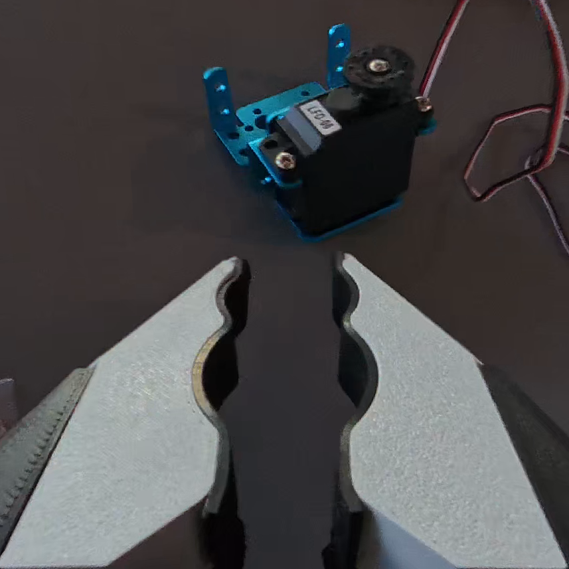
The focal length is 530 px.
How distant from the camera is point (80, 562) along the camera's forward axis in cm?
6.3

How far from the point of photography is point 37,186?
0.185 meters

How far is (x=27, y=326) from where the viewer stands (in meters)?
0.168

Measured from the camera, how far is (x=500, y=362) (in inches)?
7.62

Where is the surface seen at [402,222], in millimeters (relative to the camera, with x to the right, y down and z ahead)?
(46, -24, 208)

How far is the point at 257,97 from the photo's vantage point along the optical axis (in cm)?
21.6

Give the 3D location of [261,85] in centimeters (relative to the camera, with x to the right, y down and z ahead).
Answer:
(-0.9, -7.9, 21.8)

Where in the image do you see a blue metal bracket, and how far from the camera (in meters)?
(220, 103), 0.198 meters

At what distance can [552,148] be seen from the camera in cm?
22.5

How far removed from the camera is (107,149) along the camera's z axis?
0.641ft

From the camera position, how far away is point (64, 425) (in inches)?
3.27
